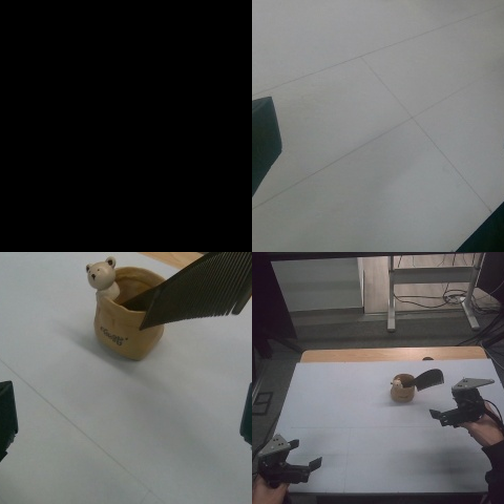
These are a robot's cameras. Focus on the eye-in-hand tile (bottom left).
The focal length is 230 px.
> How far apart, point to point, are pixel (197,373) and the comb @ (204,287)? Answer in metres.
About 0.152 m
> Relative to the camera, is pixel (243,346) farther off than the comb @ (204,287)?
Yes
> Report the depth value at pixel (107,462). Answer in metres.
About 0.217 m
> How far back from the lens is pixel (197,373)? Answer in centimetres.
About 27.5 cm
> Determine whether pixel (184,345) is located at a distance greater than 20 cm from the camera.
Yes
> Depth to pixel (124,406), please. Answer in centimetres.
About 24.8 cm
